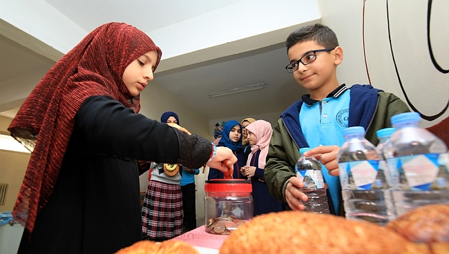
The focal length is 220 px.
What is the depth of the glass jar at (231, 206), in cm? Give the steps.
Edge pixels: (227, 178), (227, 234)
Real span ≈ 17.3 cm
Span in the image = 234 − 178 = 56 px
Distance from the camera = focal length × real span ÷ span in the image = 220 × 17.3 ÷ 56 = 68.0 cm
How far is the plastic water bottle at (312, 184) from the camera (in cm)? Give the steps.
Edge pixels: (304, 148), (317, 213)
Real span ≈ 18.0 cm
Span in the image = √((317 − 304)² + (213 − 148)²) = 66 px
Distance from the camera = focal length × real span ÷ span in the image = 220 × 18.0 ÷ 66 = 60.0 cm
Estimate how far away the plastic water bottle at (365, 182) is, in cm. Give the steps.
Edge pixels: (355, 126), (371, 222)
Real span ≈ 16.3 cm
Span in the image = √((371 − 355)² + (222 − 126)²) = 97 px
Distance from the camera = focal length × real span ÷ span in the image = 220 × 16.3 ÷ 97 = 37.0 cm
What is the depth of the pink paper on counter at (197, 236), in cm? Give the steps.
Edge pixels: (174, 238), (227, 235)
Real span ≈ 12.5 cm
Span in the image = √((227 − 174)² + (238 − 235)²) = 53 px
Distance from the camera = focal length × real span ÷ span in the image = 220 × 12.5 ÷ 53 = 51.9 cm
